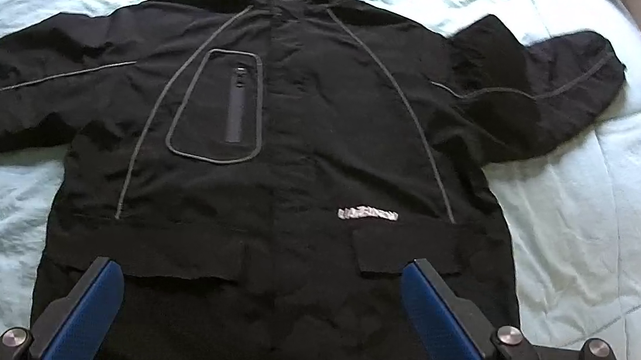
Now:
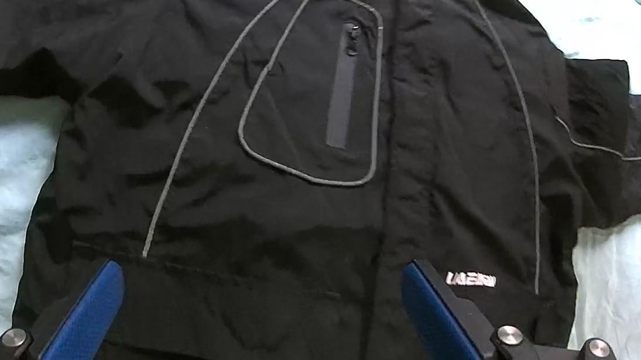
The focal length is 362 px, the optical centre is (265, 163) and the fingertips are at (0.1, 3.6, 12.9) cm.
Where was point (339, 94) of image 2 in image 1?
[233, 111]
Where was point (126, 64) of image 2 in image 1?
[99, 114]
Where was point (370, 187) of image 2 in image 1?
[257, 161]
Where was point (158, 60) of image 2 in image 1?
[117, 111]
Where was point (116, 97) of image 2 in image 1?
[95, 132]
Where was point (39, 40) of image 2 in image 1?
[49, 109]
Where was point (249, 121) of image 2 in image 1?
[173, 136]
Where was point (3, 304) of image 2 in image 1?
[31, 270]
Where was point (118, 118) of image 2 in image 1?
[98, 146]
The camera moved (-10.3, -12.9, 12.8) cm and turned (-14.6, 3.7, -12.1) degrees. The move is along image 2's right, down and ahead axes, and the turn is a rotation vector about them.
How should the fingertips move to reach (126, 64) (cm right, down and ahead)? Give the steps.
In image 1: (99, 114)
Lens distortion: large, but it has little effect on this depth
With the camera's turn undone = (99, 114) rotated by (14.6, -3.7, 12.1) degrees = (80, -30)
Shift in y = -30 − 64 = -94 px
Pixels from centre = -30 − 163 = -193 px
Depth = (focal length × move down − pixels from centre × move ahead) / shift = (362 × (-12.9) − (-193) × 12.8) / (-94) = (-4669.8 − (-2470.4)) / (-94) = -2199.4 / (-94) = 23.4 cm
Right of the camera ≈ -9.8 cm
Down from the camera ≈ -6.9 cm
From the fingertips = (right, down, depth) − fingertips = (-9.8, -6.9, 23.4) − (0.1, 3.6, 12.9) = (-9.9, -10.5, 10.5) cm
Between the fingers? no
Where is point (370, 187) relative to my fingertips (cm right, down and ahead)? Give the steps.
In image 1: (257, 161)
Lens distortion: small
With the camera's turn undone = (257, 161) rotated by (14.6, -3.7, 12.1) degrees = (244, 63)
Shift in x = 244 − 370 = -126 px
Pixels from centre = 244 − 265 = -21 px
Depth = (focal length × move right − pixels from centre × move ahead) / shift = (362 × (-10.3) − (-21) × 12.8) / (-126) = (-3728.6 − (-268.8)) / (-126) = -3459.8 / (-126) = 27.5 cm
Right of the camera ≈ 8.2 cm
Down from the camera ≈ 1.9 cm
From the fingertips = (right, down, depth) − fingertips = (8.2, 1.9, 27.5) − (0.1, 3.6, 12.9) = (8.1, -1.7, 14.6) cm
Between the fingers? no
